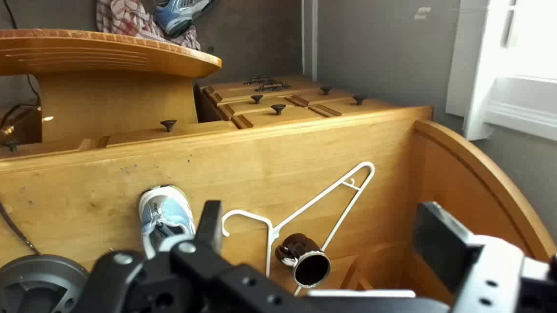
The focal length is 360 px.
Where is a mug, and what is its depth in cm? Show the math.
Location: (299, 254)
Opposite edges: (285, 239), (321, 281)
Apparent span = √((321 - 285)² + (281 - 239)²) = 55 px
True span ≈ 10.1 cm
Depth = focal length · true span / apparent span = 360 · 10.1 / 55 = 66.1 cm
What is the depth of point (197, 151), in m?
0.603
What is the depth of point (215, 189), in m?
0.637
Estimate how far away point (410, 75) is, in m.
0.784
